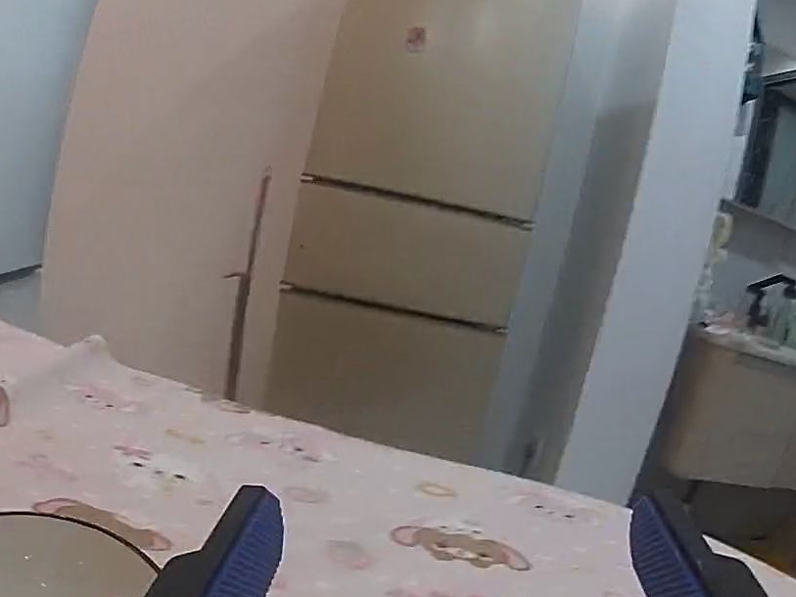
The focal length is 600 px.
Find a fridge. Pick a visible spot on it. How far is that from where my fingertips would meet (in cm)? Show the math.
Where the fingertips would meet: pixel (455, 504), depth ~ 12.9 cm
Fridge: pixel (412, 230), depth ~ 128.9 cm
Ahead = object depth - fingertip depth = 128.9 - 12.9 = 116.0 cm
Right of the fingertips ~ -8.3 cm
Down from the fingertips ~ -27.2 cm
Straight-line distance = sqrt(ahead**2 + right**2 + down**2) = sqrt(116.0**2 + (-8.3)**2 + (-27.2)**2) = 119.4 cm
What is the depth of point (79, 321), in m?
1.695
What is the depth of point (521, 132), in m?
1.266
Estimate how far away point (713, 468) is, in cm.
158.9
